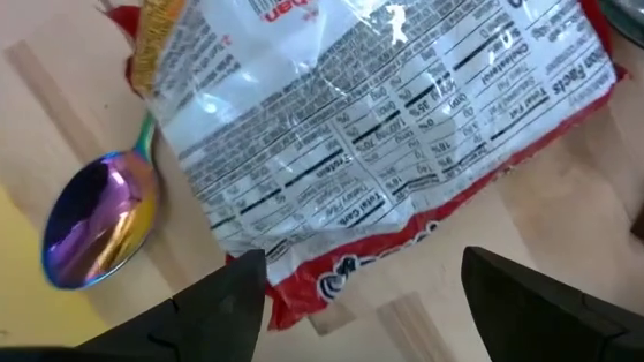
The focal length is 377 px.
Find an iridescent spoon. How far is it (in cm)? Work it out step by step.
Location: (91, 230)
Endpoints: (45, 274), (153, 165)
Size in pixels = √((153 − 45)² + (274 − 165)²) = 153 px
True size ≈ 5.3 cm
Distance from the camera = focal length × true size ÷ size in pixels = 377 × 5.3 ÷ 153 = 13.1 cm
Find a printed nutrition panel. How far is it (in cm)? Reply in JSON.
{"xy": [372, 127], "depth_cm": 9.1}
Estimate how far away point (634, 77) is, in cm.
12.2
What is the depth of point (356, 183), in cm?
9.7
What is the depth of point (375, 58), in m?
0.09
